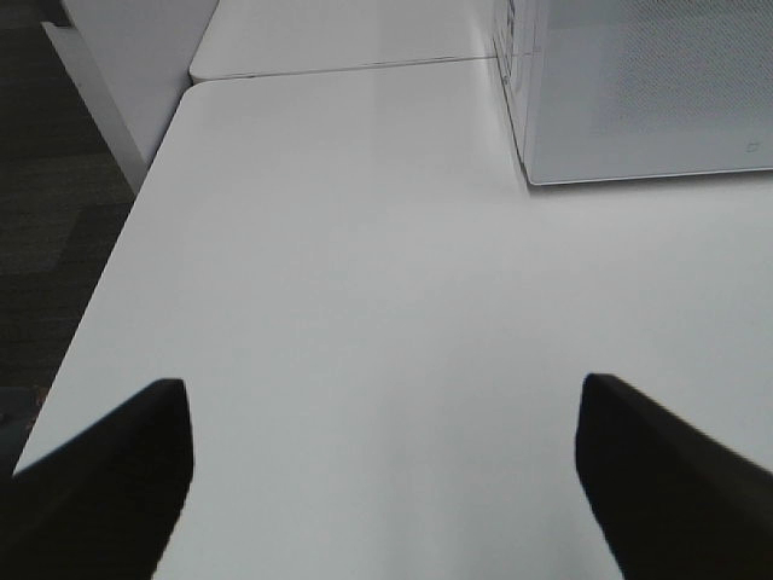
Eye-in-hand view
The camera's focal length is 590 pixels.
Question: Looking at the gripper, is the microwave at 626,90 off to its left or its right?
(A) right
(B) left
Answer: A

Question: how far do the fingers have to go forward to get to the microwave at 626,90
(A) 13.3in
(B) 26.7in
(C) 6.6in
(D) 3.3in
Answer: A

